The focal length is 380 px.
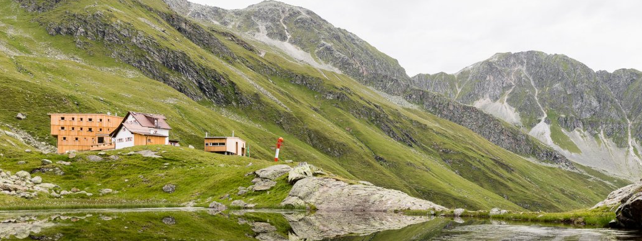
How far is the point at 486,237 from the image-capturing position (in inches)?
1070

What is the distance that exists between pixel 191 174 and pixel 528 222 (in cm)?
6229

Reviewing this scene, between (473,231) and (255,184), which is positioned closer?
(473,231)

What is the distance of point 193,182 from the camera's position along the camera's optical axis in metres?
75.0

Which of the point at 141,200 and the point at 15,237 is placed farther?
the point at 141,200

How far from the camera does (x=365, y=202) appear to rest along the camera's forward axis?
60.5 m

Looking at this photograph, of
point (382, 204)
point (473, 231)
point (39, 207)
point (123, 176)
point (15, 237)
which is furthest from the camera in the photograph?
point (123, 176)

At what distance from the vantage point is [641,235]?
2593 cm

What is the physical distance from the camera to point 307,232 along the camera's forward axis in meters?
29.1

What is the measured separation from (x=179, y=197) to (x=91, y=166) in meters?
25.3

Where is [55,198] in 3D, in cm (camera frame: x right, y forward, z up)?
(-4171, 6214, -1232)

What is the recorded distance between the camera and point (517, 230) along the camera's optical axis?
108 feet

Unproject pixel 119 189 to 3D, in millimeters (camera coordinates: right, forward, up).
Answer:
(-36857, 71855, -12677)

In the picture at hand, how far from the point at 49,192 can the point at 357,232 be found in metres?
58.0

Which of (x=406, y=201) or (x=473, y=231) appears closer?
(x=473, y=231)

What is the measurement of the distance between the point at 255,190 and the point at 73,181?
112ft

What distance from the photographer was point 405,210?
5743 cm

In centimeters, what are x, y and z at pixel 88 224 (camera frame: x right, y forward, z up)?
(-1803, 3057, -813)

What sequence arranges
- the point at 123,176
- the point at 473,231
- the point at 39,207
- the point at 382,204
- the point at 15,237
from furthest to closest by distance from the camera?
the point at 123,176 → the point at 382,204 → the point at 39,207 → the point at 473,231 → the point at 15,237

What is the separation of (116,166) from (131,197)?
1857cm

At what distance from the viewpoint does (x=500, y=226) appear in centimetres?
3734

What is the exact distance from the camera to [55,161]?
77.8 meters

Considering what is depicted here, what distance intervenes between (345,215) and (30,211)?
37540 millimetres
